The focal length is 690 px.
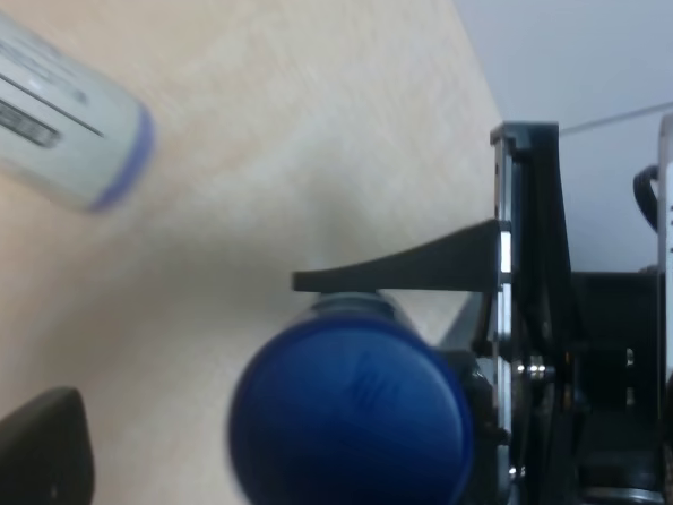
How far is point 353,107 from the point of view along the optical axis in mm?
531

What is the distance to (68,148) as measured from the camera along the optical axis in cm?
32.3

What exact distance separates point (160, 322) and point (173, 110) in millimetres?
127

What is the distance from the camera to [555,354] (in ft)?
0.646

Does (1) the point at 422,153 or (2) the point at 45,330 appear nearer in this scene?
(2) the point at 45,330

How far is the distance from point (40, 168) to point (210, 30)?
0.168 metres

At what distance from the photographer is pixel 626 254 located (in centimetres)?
64.1

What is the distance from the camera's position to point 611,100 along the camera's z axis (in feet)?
1.867

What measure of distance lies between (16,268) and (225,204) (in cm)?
13.4

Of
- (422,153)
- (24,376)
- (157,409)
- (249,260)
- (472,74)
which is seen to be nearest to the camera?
(24,376)

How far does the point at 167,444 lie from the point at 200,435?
0.021 metres

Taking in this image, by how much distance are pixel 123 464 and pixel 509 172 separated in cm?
27.6

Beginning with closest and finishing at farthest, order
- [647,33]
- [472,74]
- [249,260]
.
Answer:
1. [249,260]
2. [647,33]
3. [472,74]

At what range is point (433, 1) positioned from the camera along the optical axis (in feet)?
2.039

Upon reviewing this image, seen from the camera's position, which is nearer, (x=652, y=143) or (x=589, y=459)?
(x=589, y=459)

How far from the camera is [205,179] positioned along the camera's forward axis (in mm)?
428

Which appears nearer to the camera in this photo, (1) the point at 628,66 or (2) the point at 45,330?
(2) the point at 45,330

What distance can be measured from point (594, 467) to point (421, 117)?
0.432m

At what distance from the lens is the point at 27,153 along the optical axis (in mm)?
316

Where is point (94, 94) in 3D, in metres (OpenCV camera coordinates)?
(-0.115, -0.075, 0.330)

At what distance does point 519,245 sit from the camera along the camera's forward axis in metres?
0.199

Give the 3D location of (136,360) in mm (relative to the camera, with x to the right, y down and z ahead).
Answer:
(-111, 60, 383)

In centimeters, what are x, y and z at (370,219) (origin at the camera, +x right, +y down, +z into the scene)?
(2.6, -2.6, 53.5)
